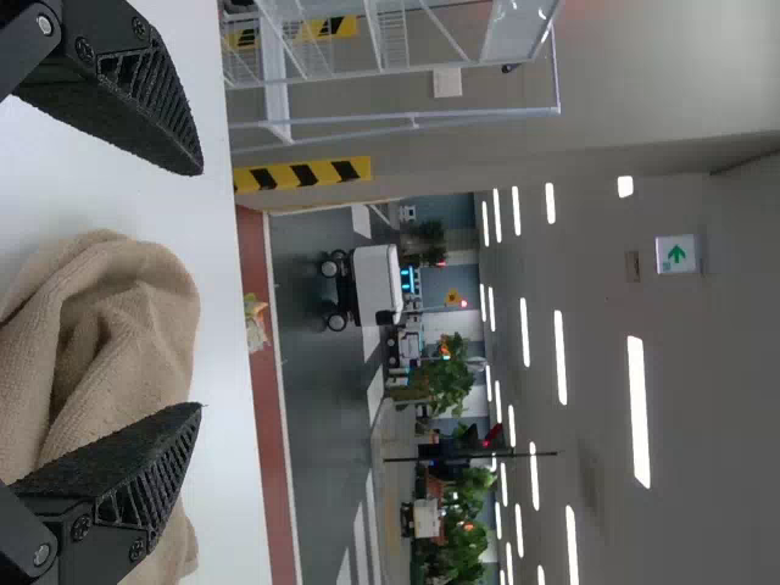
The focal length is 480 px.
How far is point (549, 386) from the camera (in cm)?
730.9
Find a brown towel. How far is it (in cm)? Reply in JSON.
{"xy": [99, 313], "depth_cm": 27.1}
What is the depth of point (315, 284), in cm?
429.2
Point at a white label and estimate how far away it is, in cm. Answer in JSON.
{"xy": [675, 252], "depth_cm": 290.2}
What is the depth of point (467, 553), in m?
9.861
